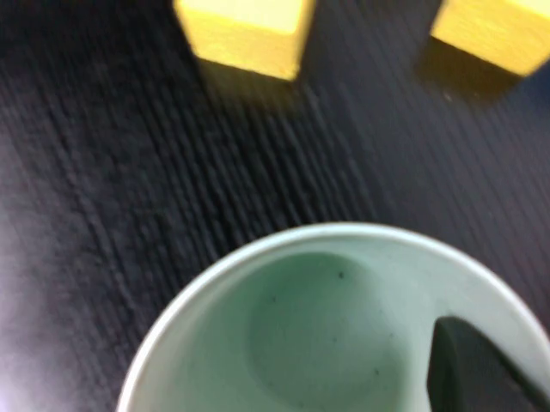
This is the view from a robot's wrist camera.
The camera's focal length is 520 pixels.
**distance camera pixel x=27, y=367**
19.3 cm

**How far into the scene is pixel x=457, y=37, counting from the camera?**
20.0 cm

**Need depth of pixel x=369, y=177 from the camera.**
20.2 cm

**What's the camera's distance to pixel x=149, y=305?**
19.5 cm

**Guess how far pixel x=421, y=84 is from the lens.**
20.6 cm

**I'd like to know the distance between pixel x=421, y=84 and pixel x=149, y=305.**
13.6 cm

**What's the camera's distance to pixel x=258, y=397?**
18.2 cm

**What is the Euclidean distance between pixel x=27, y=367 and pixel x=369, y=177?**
14.7 cm

